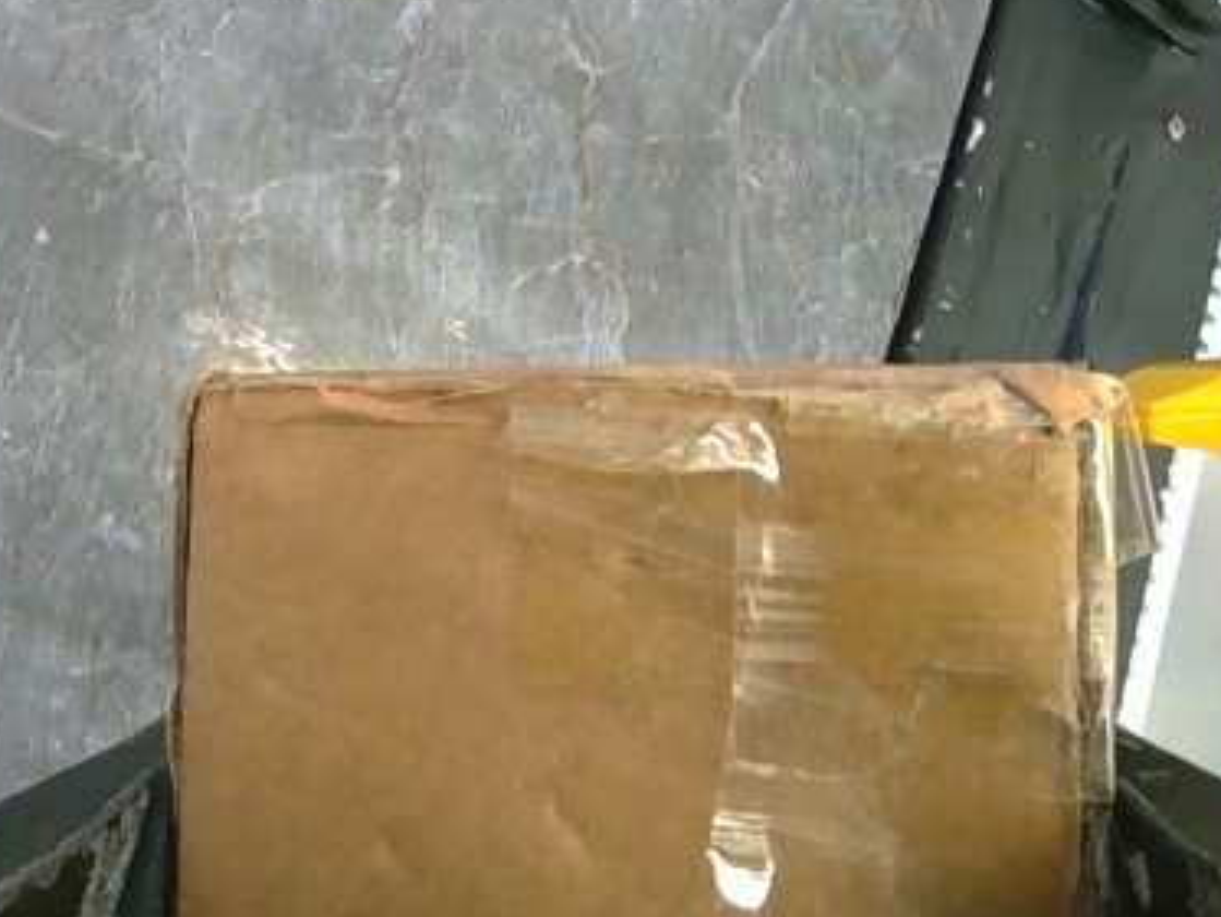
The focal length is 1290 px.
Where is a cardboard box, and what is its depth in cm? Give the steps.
Location: (643, 745)
Edge pixels: (181, 826), (1088, 826)
Size in pixels = 1088 − 181 = 907 px
Physical size ≈ 6.7 cm
Distance from the camera = focal length × physical size / size in pixels = 1290 × 6.7 / 907 = 9.5 cm
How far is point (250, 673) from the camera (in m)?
0.094
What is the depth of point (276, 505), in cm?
9.5
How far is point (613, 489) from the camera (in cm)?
9.5
